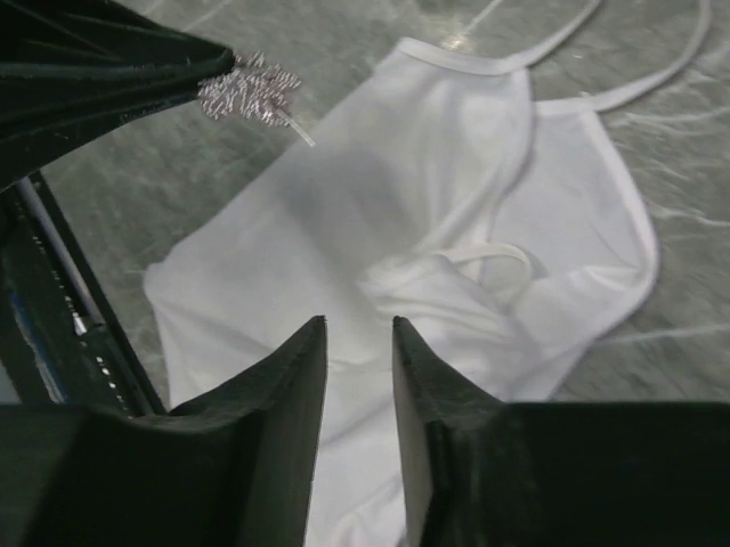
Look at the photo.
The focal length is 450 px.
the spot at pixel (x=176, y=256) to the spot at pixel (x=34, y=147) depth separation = 16.5 centimeters
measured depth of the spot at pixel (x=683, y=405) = 3.4 centimeters
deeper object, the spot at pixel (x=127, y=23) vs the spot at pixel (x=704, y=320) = the spot at pixel (x=704, y=320)
